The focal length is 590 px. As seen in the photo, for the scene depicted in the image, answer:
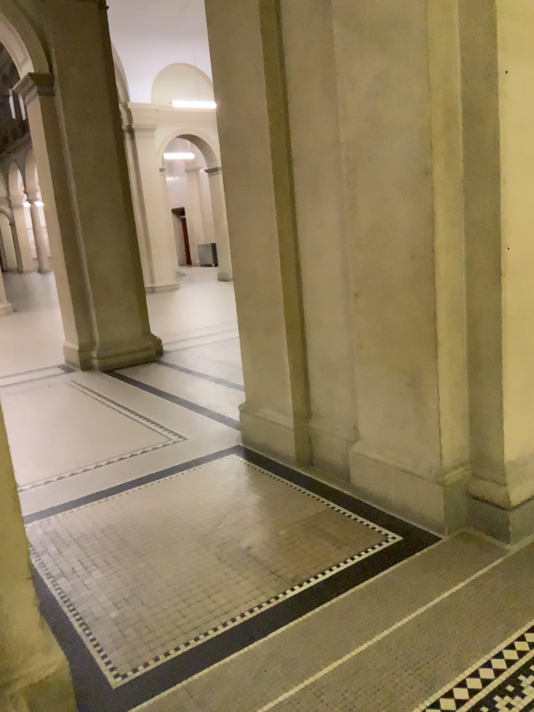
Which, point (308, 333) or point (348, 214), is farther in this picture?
point (308, 333)

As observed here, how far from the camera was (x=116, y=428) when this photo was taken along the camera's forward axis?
4.56 metres

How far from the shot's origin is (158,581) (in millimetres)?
2479

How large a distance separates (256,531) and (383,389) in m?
0.92

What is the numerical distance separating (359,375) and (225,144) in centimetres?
162

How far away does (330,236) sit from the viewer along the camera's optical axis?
310 centimetres

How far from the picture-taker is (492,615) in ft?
6.87

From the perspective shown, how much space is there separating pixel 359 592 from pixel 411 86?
2.02m

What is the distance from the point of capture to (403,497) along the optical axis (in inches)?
112

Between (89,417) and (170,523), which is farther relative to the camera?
(89,417)

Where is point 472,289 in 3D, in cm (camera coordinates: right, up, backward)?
(89, 25, -254)

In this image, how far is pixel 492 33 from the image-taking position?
2342 millimetres

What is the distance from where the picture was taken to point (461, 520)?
2.67m

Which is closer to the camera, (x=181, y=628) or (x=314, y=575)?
(x=181, y=628)

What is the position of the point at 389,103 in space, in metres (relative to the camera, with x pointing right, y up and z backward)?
(0.52, 1.04, -2.50)

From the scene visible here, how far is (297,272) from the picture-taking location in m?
3.42

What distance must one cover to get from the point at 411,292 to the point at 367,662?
1478mm

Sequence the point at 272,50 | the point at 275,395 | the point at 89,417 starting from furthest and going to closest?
the point at 89,417 → the point at 275,395 → the point at 272,50

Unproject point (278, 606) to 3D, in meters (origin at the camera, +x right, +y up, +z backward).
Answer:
(0.05, -0.98, -2.25)

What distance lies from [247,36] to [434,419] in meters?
2.31

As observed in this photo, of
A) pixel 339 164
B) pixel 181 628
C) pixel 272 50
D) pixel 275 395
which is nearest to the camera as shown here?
pixel 181 628

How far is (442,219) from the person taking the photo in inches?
97.7

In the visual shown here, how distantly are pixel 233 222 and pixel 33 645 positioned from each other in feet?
8.43
